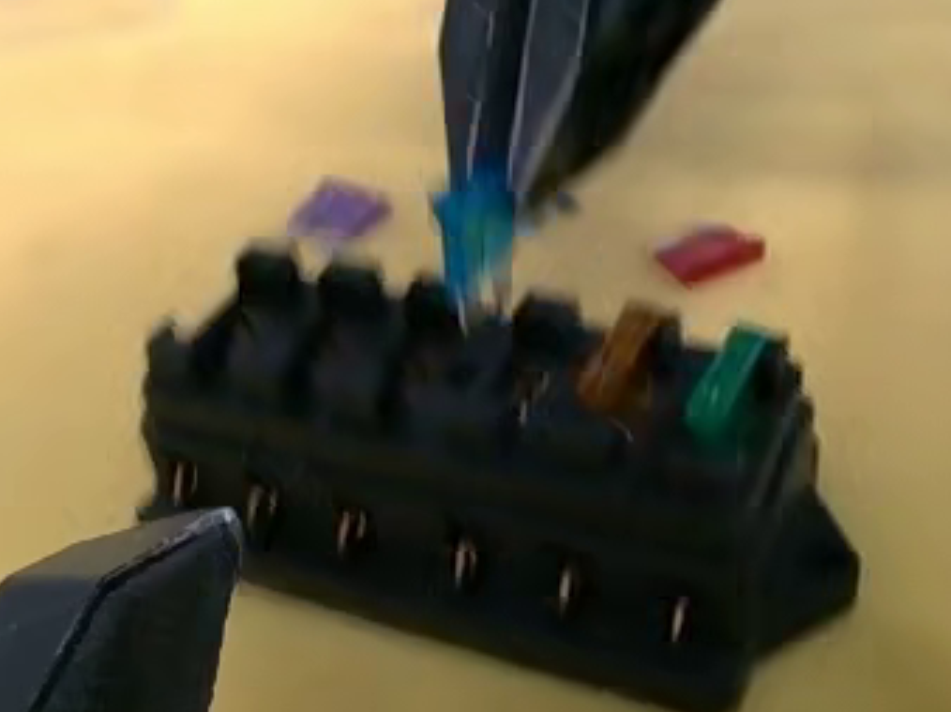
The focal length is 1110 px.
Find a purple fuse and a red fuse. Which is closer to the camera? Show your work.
Purple fuse: at (339, 209), depth ≈ 25.6 cm
Red fuse: at (710, 257), depth ≈ 22.8 cm
Comparison: 22.8 < 25.6
Closer: red fuse
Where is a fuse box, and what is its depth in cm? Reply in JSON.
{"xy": [488, 479], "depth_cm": 14.8}
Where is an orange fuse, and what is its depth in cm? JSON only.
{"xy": [620, 353], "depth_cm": 14.9}
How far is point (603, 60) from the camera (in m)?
0.139
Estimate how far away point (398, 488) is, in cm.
15.7
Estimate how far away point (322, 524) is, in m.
0.165
